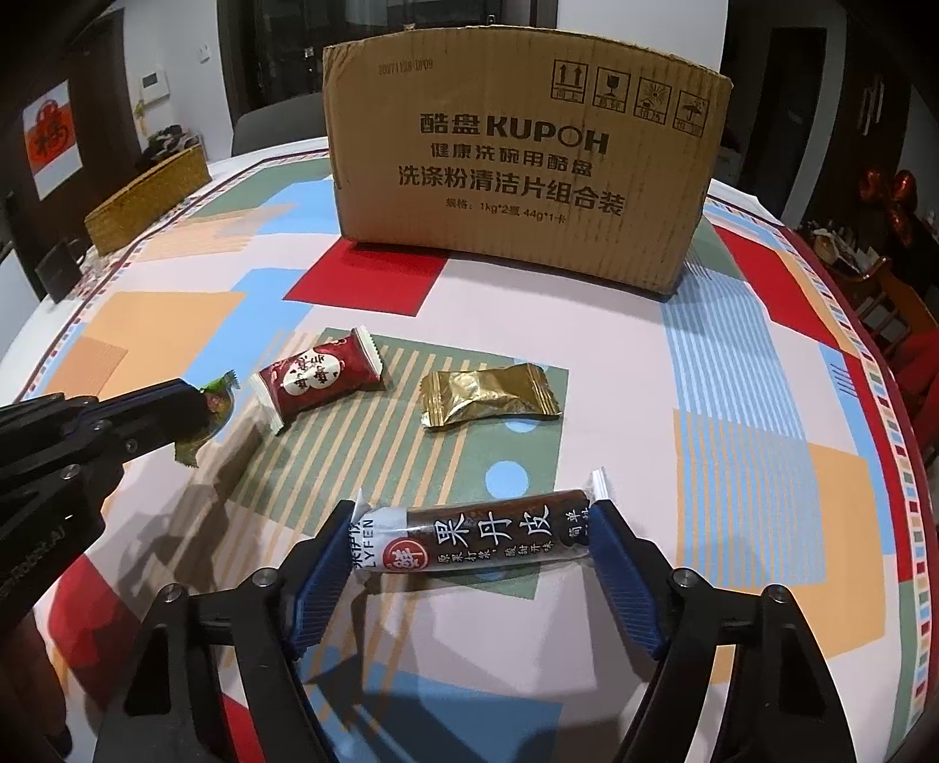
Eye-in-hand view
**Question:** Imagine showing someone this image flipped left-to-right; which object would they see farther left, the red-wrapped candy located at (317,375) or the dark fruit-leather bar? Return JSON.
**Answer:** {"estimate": "the dark fruit-leather bar"}

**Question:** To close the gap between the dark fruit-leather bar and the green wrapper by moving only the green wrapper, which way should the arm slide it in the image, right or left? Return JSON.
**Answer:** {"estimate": "right"}

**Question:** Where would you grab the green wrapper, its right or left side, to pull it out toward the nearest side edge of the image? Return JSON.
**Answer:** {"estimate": "left"}

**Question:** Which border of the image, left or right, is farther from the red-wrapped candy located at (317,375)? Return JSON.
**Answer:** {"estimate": "right"}

